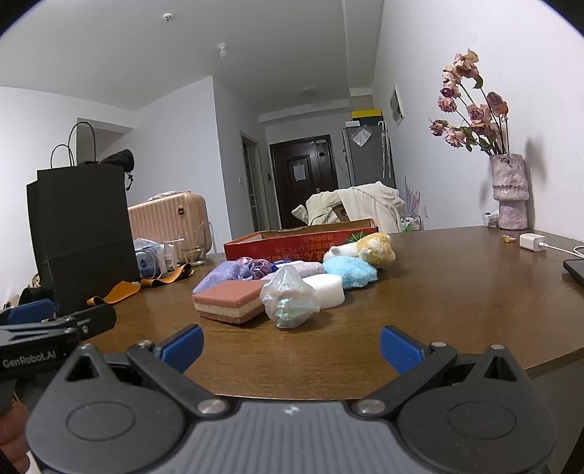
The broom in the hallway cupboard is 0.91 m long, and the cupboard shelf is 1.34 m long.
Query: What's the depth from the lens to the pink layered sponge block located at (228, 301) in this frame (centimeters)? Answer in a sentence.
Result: It's roughly 31.0 cm from the lens.
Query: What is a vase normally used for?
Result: Holding flowers
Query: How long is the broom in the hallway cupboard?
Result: 0.91 m
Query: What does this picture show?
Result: A robot gripper's dark fingers are in front of a brown wooden table holding a reddish-brown block, a crumpled plastic bag, cloths and other items in a white-walled room.
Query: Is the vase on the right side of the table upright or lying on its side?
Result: Upright
